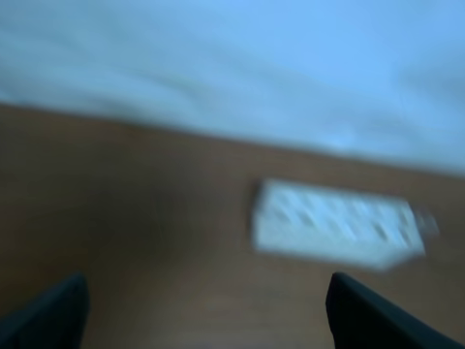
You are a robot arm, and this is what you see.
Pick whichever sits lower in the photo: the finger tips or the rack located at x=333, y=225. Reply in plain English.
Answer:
The finger tips are lower in the photo.
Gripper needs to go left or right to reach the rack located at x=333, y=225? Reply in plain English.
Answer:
Compared with the jaws, the rack located at x=333, y=225 is off to the right.
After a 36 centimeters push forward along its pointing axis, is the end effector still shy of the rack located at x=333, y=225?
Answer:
no
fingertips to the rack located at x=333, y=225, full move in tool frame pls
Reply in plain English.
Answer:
The TCP reaches the rack located at x=333, y=225 after a tool-frame translation of 13.6 centimeters to the right, 14.4 centimeters down and 24.3 centimeters forward.
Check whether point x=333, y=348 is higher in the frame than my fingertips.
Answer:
No.
